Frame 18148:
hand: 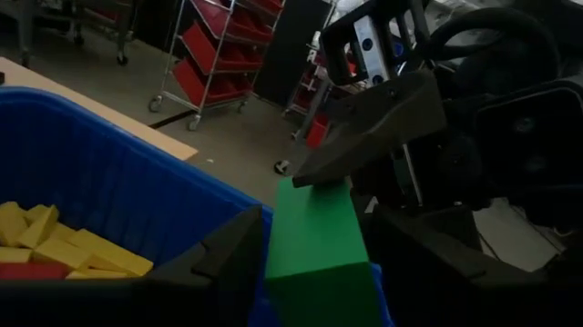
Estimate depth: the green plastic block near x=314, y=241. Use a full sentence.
The range from the camera to the green plastic block near x=314, y=241 is 0.3 ft.
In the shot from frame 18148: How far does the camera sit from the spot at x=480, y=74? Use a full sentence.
From where the picture was taken, the spot at x=480, y=74 is about 0.6 ft away.
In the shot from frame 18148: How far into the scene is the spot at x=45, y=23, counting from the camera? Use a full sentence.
From where the picture was taken, the spot at x=45, y=23 is about 9.7 ft away.
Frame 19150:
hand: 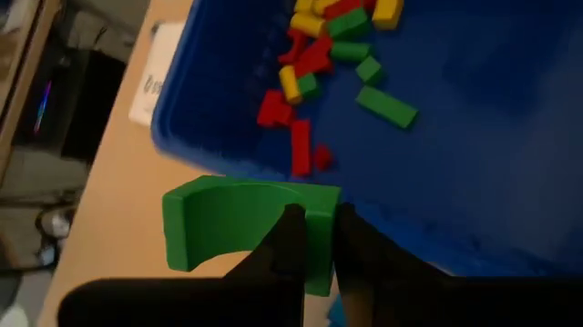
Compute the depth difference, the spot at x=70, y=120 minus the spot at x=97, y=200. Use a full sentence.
In this image, the spot at x=70, y=120 is behind the spot at x=97, y=200 by roughly 1.8 ft.
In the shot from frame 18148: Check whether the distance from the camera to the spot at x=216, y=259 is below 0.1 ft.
Nope.
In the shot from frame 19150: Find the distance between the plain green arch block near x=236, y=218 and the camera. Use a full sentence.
The camera is separated from the plain green arch block near x=236, y=218 by 0.4 ft.
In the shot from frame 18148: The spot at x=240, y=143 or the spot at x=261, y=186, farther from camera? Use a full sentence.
Looking at the spot at x=240, y=143 and the spot at x=261, y=186, the one further back is the spot at x=240, y=143.
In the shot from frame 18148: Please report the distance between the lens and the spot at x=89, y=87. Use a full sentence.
The distance between the camera and the spot at x=89, y=87 comes out to 8.2 ft.
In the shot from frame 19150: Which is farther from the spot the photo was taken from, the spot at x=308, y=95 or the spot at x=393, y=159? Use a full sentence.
Of the spot at x=308, y=95 and the spot at x=393, y=159, the more remote from the camera is the spot at x=308, y=95.
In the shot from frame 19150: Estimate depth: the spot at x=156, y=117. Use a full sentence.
The estimated depth of the spot at x=156, y=117 from the camera is 1.2 ft.
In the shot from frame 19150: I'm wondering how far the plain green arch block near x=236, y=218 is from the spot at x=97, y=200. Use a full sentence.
The real-world distance between the spot at x=97, y=200 and the plain green arch block near x=236, y=218 is approximately 3.2 ft.
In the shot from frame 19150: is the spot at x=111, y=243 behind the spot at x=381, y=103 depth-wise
Yep.
